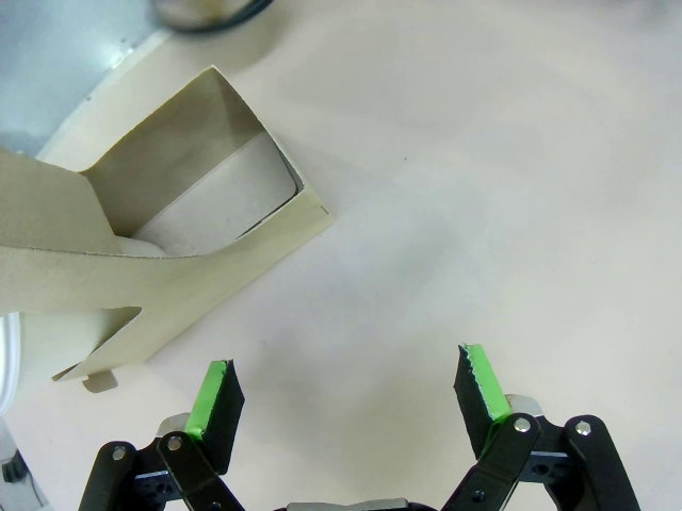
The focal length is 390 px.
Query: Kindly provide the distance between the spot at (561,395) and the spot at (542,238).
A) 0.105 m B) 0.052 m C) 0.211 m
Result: A)
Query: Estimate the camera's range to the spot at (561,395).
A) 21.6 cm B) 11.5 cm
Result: A)
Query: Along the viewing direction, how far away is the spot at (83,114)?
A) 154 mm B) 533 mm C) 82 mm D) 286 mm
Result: D)
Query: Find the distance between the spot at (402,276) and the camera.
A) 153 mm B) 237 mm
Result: B)
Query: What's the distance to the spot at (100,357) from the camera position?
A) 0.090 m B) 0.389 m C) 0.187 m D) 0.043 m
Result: C)
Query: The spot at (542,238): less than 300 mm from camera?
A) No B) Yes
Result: B)
